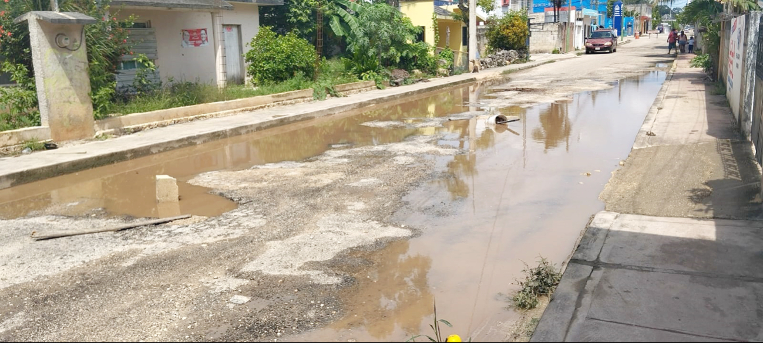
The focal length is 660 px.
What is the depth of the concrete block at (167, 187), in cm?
835.2
